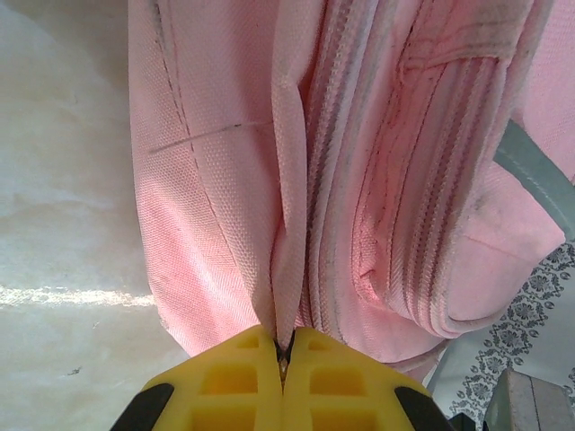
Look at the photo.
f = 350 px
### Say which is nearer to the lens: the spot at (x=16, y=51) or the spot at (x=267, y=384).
the spot at (x=267, y=384)

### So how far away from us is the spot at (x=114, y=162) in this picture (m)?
~0.168 m

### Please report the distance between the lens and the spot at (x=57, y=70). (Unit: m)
~0.141 m

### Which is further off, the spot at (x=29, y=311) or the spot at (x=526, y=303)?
the spot at (x=526, y=303)

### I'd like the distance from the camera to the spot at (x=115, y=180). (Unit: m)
~0.171 m

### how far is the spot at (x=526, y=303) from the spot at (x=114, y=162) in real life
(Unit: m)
~0.762 m

